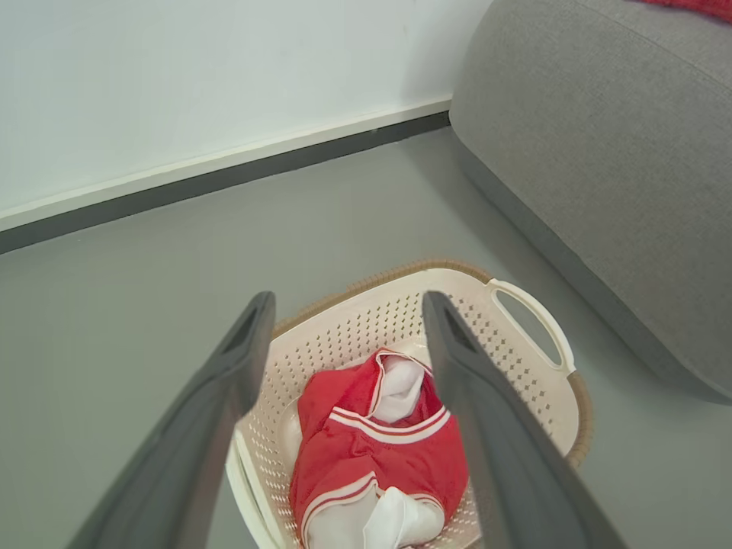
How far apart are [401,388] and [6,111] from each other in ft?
1.875

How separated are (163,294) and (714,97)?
654mm

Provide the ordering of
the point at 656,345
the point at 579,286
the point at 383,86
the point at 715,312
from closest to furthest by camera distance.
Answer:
the point at 715,312, the point at 656,345, the point at 579,286, the point at 383,86

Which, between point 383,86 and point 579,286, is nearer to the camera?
point 579,286

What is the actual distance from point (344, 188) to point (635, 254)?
438mm

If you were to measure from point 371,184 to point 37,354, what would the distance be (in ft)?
1.857

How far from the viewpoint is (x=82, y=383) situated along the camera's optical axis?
43.5cm

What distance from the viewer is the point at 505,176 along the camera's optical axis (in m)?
0.532

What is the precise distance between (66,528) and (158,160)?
1.594 feet

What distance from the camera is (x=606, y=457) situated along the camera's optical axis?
438 millimetres

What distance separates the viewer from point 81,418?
412 millimetres

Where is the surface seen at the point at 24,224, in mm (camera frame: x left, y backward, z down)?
(496, -500, -74)

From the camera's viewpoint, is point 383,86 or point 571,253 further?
point 383,86

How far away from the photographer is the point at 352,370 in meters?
0.436

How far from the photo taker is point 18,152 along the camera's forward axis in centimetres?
44.1

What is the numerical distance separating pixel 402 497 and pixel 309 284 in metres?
0.323

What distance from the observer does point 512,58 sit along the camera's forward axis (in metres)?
0.466

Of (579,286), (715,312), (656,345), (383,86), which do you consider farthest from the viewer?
(383,86)

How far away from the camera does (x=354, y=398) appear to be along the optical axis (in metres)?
0.412

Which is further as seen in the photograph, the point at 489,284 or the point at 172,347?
the point at 172,347

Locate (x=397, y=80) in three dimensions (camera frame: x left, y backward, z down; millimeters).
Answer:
(-57, -658, -340)

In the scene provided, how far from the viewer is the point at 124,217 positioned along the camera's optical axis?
22.80 inches

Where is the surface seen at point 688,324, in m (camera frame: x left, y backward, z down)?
(-0.339, -0.387, 0.052)
